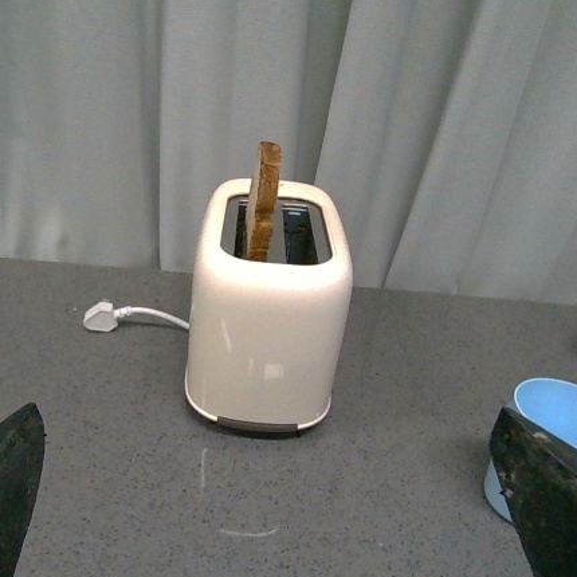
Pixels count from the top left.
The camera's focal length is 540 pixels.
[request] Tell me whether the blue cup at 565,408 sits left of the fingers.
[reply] No
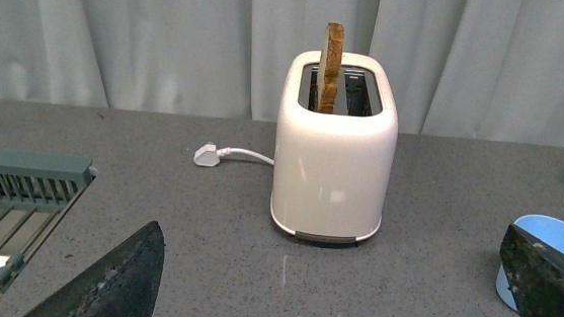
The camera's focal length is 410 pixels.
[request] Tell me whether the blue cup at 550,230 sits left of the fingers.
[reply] No
